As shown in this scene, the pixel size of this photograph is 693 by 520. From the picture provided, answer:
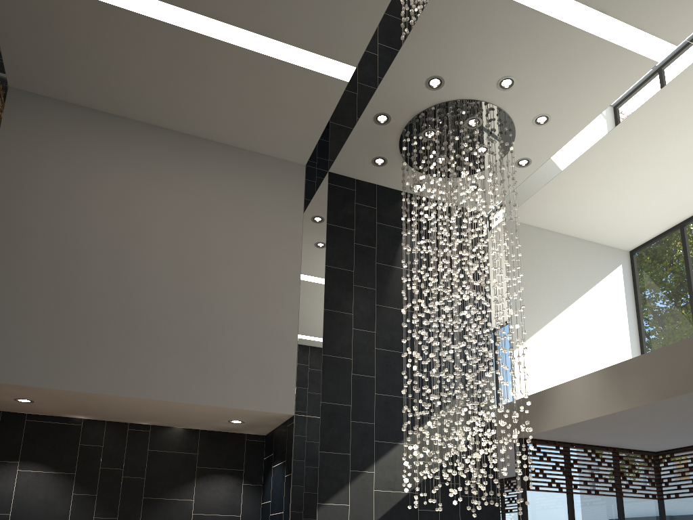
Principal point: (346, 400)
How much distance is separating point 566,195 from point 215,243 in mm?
4572

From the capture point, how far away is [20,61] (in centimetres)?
570

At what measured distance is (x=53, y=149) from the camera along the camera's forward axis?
604cm

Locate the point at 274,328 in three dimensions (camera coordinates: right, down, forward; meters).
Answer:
(-0.80, -0.80, 6.50)

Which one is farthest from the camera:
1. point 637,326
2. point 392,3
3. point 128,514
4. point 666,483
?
point 637,326

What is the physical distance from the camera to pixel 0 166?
19.0 feet

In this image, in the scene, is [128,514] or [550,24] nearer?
[550,24]

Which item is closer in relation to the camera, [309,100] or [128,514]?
[309,100]

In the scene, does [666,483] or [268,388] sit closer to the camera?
[268,388]

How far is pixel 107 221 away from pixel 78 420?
227cm

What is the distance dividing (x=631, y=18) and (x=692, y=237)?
3.84 meters

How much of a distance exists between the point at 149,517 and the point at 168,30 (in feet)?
16.4

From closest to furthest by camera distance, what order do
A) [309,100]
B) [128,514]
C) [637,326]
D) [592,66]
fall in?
[592,66] < [309,100] < [128,514] < [637,326]

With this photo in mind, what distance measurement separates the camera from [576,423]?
6.48 m

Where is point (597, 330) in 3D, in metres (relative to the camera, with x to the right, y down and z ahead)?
(3.60, -1.00, 8.35)

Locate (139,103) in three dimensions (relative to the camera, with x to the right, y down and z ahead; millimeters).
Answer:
(-2203, -3156, 6217)

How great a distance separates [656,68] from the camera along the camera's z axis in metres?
5.63

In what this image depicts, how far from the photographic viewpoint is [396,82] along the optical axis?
19.2ft

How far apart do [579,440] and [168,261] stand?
538 centimetres

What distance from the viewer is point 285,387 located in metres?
6.39

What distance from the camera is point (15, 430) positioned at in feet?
21.2

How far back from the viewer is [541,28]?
5.22 m

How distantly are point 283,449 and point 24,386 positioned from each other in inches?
105
